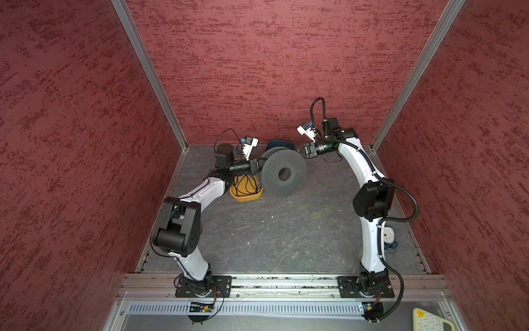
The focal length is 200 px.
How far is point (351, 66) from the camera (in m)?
0.885
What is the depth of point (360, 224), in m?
0.926
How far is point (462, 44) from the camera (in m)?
0.705
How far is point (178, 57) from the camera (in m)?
0.870
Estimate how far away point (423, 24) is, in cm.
77.2
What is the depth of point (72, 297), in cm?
57.1
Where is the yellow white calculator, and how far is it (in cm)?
(423, 320), 67.9 cm
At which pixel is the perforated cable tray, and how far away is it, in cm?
(252, 308), 72.1 cm
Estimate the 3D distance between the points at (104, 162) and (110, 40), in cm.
42.5
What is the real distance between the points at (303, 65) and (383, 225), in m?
0.706
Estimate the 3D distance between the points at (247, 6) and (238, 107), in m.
0.441
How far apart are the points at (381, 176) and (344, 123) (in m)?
0.631
